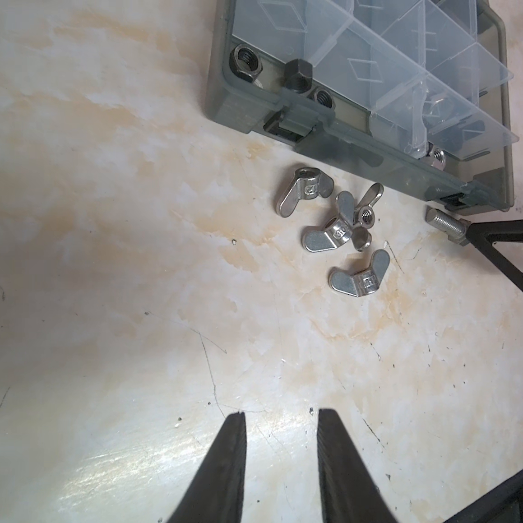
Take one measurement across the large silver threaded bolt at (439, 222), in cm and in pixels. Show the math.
Real size ≈ 4.4 cm
Edges: (425, 217), (465, 233)
Apparent size = √((465 - 425)² + (233 - 217)²) = 43 px
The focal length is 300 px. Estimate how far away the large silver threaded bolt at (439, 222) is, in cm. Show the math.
Distance from the camera = focal length × real size / apparent size = 300 × 4.4 / 43 = 30.7 cm
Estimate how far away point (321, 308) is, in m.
0.228
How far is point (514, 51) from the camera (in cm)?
45.3
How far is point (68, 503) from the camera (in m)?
0.144
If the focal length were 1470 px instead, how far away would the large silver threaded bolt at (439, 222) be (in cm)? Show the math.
Distance from the camera = focal length × real size / apparent size = 1470 × 4.4 / 43 = 150.4 cm
